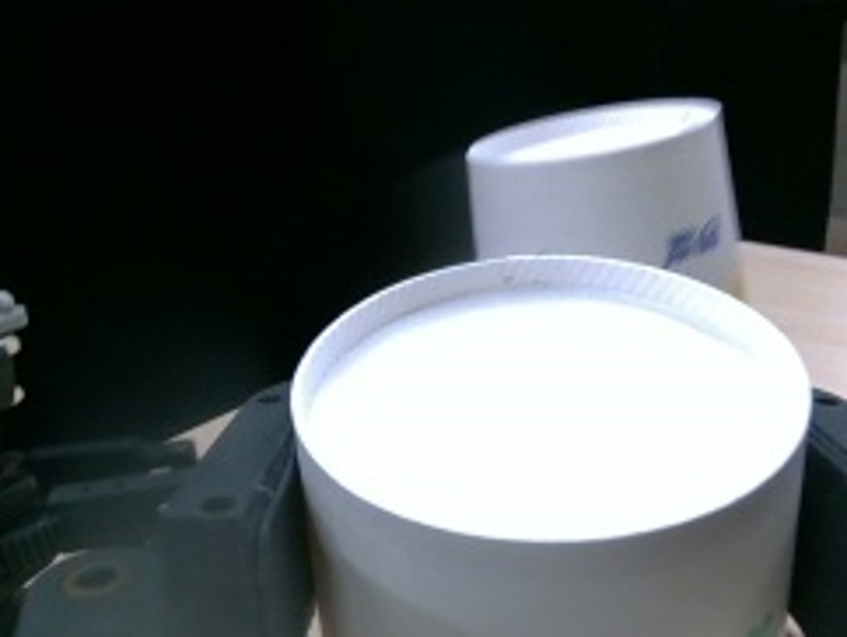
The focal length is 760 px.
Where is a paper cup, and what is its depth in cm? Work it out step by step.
Position in the image: (551, 404)
Endpoints: (313, 530), (792, 530)
Apparent span = 792 - 313 = 479 px
Real span: about 4.6 cm
Distance from the camera = focal length * real span / apparent span = 760 * 4.6 / 479 = 7.3 cm
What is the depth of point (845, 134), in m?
1.59
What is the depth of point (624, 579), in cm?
6.2
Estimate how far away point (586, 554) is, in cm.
6.1
